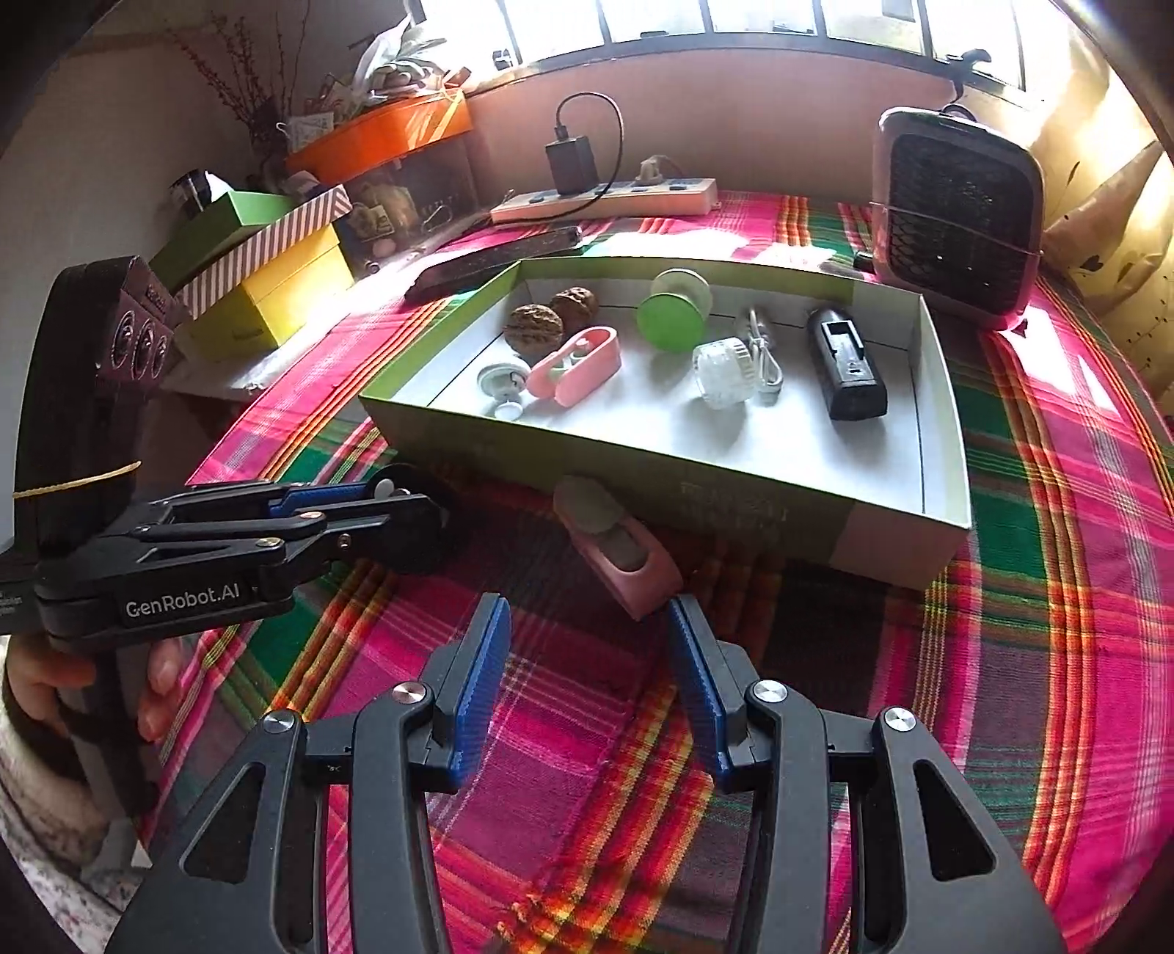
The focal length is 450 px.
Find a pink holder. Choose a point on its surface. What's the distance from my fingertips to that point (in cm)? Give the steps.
Where the fingertips would meet: pixel (587, 617), depth ≈ 12.9 cm
Pink holder: pixel (585, 362), depth ≈ 20.0 cm
Ahead = object depth − fingertip depth = 20.0 − 12.9 = 7.1 cm
Right of the fingertips ≈ 0.0 cm
Down from the fingertips ≈ -9.5 cm
Straight-line distance = √(ahead² + right² + down²) = √(7.1² + 0.0² + (-9.5)²) = 11.9 cm
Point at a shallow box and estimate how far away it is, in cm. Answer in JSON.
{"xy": [792, 461], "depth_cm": 16.0}
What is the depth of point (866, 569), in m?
0.120
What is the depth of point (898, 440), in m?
0.154
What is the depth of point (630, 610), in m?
0.130
